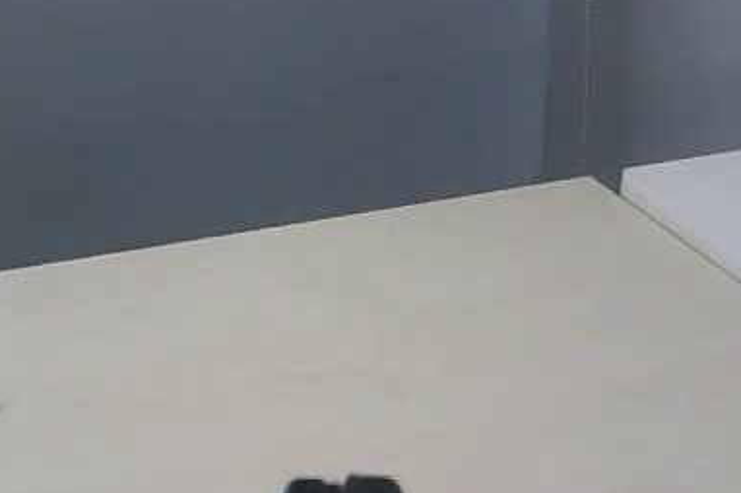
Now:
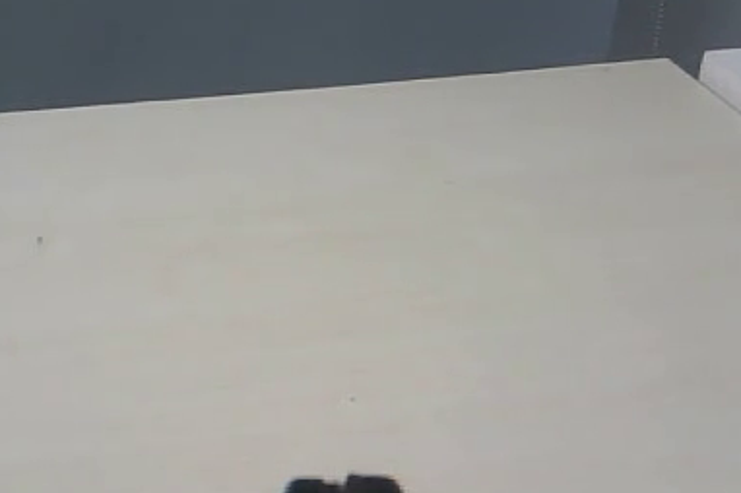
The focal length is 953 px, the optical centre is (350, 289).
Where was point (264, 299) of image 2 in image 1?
[223, 449]
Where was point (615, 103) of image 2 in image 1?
[545, 227]
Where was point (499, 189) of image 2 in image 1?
[442, 319]
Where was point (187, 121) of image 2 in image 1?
[140, 275]
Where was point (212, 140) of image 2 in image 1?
[165, 292]
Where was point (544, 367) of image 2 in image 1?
out of view
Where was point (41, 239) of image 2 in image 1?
[3, 406]
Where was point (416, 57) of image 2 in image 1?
[359, 188]
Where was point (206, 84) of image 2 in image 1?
[159, 229]
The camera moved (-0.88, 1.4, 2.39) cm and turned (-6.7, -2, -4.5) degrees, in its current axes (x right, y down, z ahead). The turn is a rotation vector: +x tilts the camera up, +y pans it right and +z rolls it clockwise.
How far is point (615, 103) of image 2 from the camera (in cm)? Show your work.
Same point in image 1: (545, 227)
Lens distortion: small
Corrected for the turn = (545, 227) rotated by (6.7, 2, 4.5) degrees = (592, 130)
Parallax in y = 130 - 103 = 27 px
Pixels from centre = 130 - 289 = -159 px
Depth = (focal length * move down - pixels from centre * move ahead) / parallax = (953 * 1.4 - (-159) * 2.39) / 27 = (1334.2 - (-380.01)) / 27 = 1714.21 / 27 = 63.5 cm
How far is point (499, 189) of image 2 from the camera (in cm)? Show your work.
Same point in image 1: (442, 319)
Lens distortion: small
Corrected for the turn = (442, 319) rotated by (6.7, 2, 4.5) degrees = (478, 216)
Parallax in y = 216 - 189 = 27 px
Pixels from centre = 216 - 289 = -73 px
Depth = (focal length * move down - pixels from centre * move ahead) / parallax = (953 * 1.4 - (-73) * 2.39) / 27 = (1334.2 - (-174.47)) / 27 = 1508.67 / 27 = 55.9 cm
